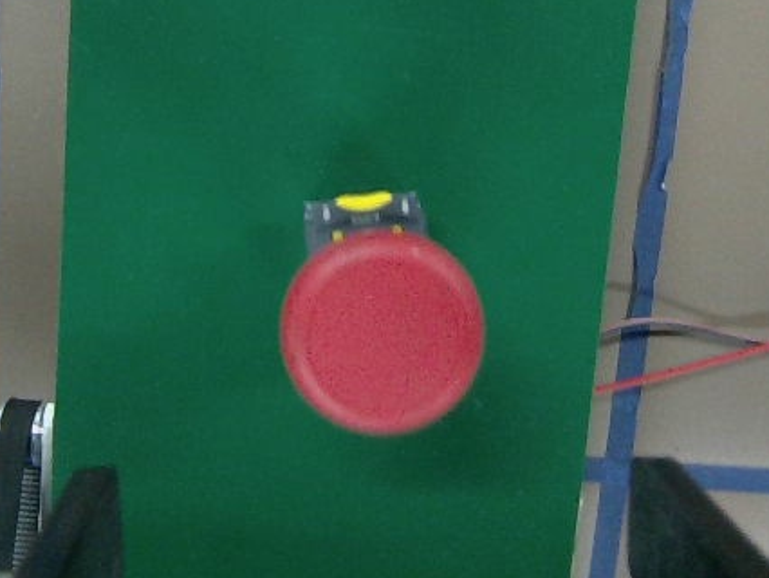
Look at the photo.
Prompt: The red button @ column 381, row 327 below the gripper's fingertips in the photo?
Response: No.

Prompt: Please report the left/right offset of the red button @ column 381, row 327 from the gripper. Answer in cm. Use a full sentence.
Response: Measured sideways from the fingers, the position of the red button @ column 381, row 327 is 0.3cm right.

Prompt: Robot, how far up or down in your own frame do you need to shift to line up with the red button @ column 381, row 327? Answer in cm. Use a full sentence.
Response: Viewed through the wrist-mounted camera, the red button @ column 381, row 327 is displaced vertically from the gripper's boresight by 2.7cm up.

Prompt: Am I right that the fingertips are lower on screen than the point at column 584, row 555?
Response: No.

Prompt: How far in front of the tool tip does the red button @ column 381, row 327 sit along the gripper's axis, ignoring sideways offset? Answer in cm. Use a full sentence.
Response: Looking down the gripper's axis, the fingertips are behind the red button @ column 381, row 327 by 1.4cm.

